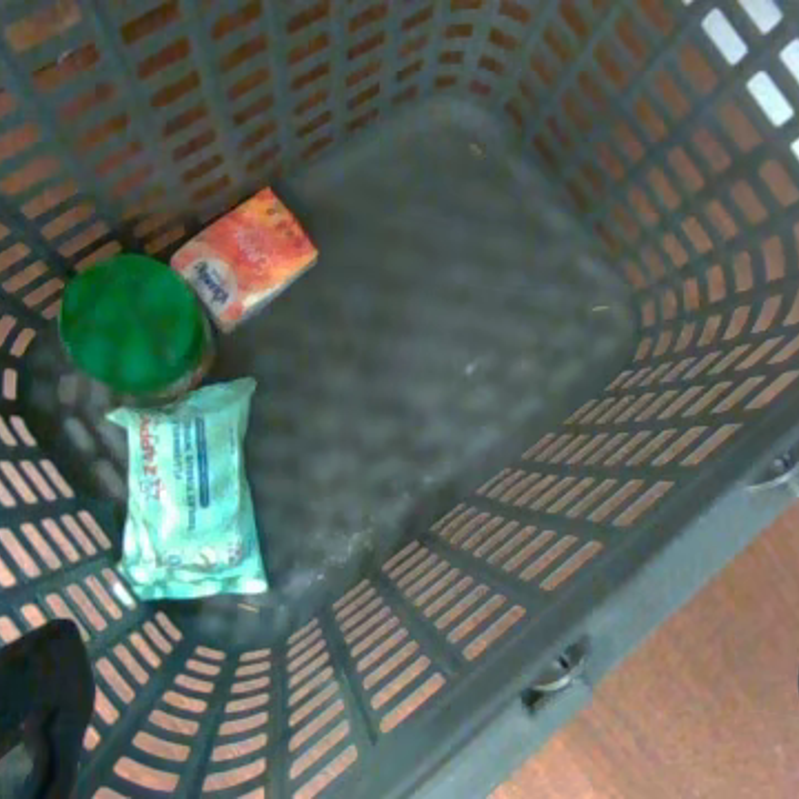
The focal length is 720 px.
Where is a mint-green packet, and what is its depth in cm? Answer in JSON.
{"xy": [191, 558], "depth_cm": 39.4}
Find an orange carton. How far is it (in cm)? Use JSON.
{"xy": [251, 254], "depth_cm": 43.0}
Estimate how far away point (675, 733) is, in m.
0.502
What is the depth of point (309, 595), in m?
0.438
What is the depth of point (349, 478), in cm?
45.4
